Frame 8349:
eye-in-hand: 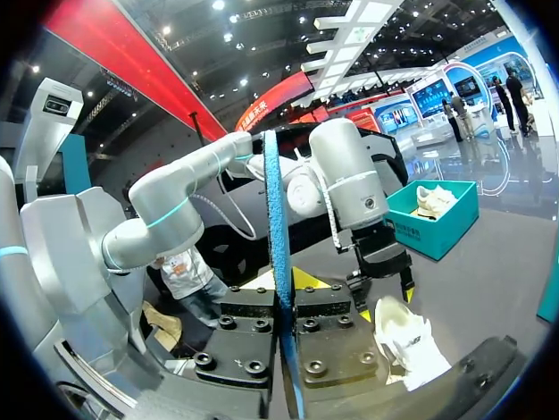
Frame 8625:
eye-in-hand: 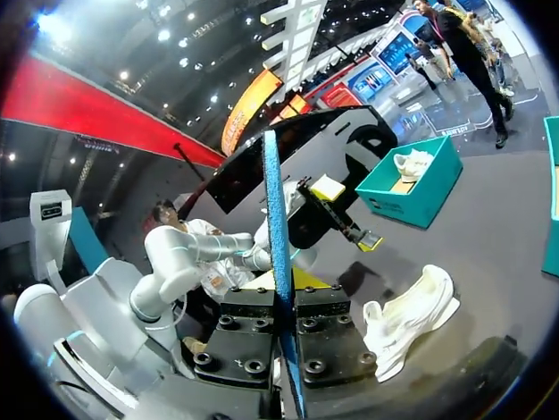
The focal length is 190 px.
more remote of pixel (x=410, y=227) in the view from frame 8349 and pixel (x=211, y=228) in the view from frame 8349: pixel (x=211, y=228) in the view from frame 8349
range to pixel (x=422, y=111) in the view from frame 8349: 4.95 m
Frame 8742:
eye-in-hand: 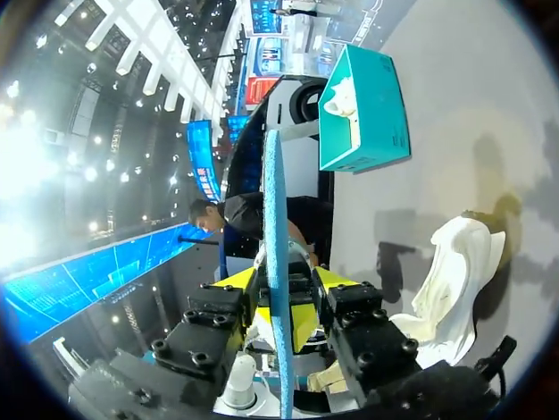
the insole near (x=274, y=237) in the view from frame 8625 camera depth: 0.09 m
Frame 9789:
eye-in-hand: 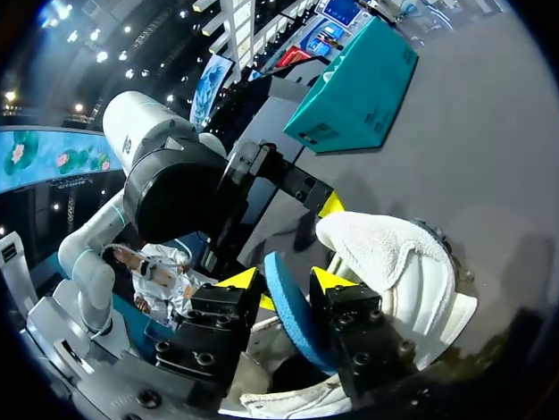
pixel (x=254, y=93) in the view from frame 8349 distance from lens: 5.58 m
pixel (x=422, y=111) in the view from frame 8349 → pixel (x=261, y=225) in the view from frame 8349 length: 7.22 m
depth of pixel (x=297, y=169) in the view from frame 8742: 2.61 m
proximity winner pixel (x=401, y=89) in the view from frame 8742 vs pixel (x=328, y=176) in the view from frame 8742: pixel (x=401, y=89) in the view from frame 8742
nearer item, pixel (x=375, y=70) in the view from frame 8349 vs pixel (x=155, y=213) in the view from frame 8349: pixel (x=155, y=213) in the view from frame 8349
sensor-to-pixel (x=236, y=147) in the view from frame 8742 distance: 2.59 m
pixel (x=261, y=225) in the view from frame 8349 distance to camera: 2.73 m
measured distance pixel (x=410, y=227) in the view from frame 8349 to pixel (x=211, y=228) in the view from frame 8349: 2.64 m
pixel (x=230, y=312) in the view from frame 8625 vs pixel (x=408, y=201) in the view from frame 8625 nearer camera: pixel (x=230, y=312) in the view from frame 8625
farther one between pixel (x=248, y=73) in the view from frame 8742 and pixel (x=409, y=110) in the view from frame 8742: pixel (x=248, y=73) in the view from frame 8742
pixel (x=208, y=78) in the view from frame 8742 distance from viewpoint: 5.44 m
